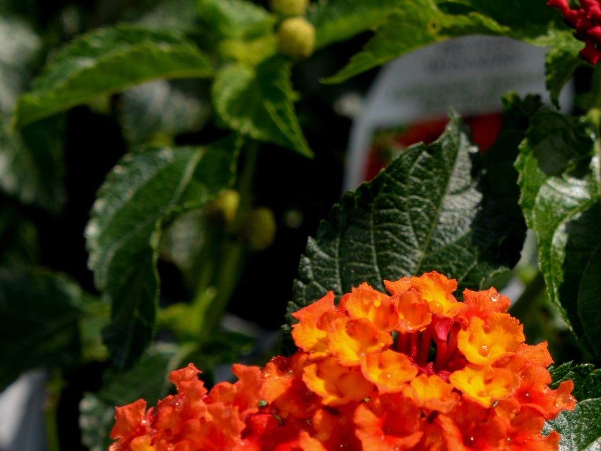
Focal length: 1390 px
**Question:** Guess how far the green stem @ (232, 250) is from the lens. Report lengths in centimetres. Leave out the unit.
**Answer:** 31.3

